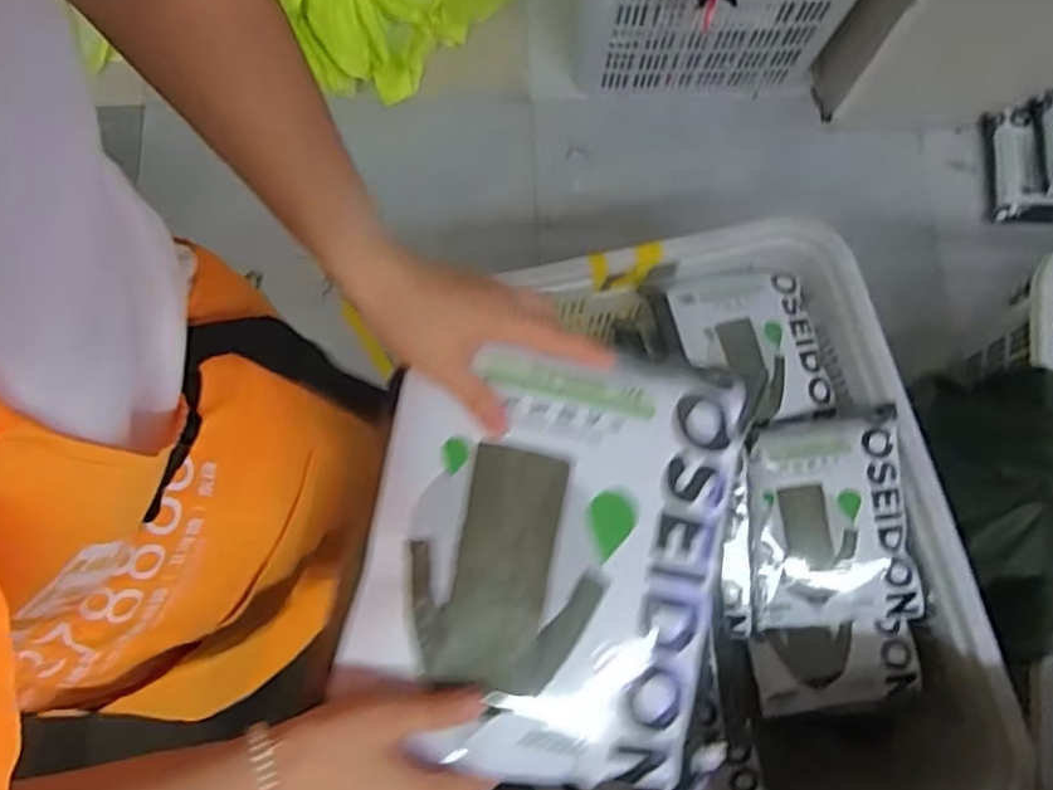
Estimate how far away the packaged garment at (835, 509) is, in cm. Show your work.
Edge pixels: (833, 416), (833, 630)
Real size ≈ 28.3 cm
Size in the image = 630 − 416 = 214 px
Focal length ≈ 730 px
Distance from the camera = focal length × real size / size in the image = 730 × 28.3 / 214 = 96.5 cm
